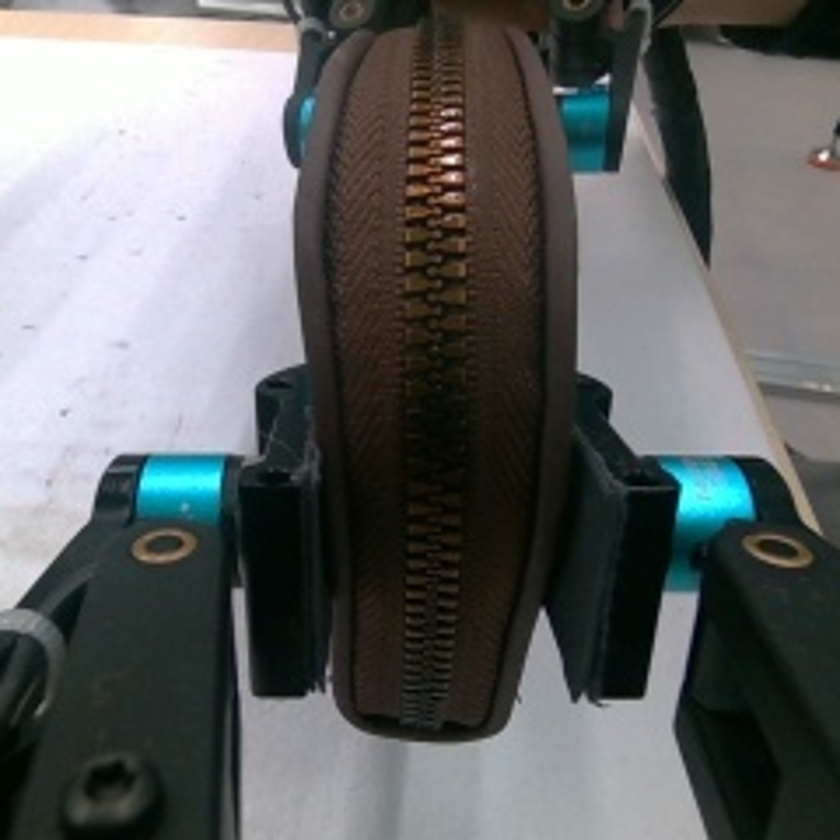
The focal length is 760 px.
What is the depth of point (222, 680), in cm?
5.7
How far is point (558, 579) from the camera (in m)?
0.091
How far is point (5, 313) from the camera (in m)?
0.247
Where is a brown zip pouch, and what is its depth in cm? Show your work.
Location: (435, 250)
Edges: (313, 379), (572, 379)
Apparent size = 572 - 313 = 259 px
Actual size ≈ 2.7 cm
Depth = focal length * actual size / apparent size = 760 * 2.7 / 259 = 7.9 cm
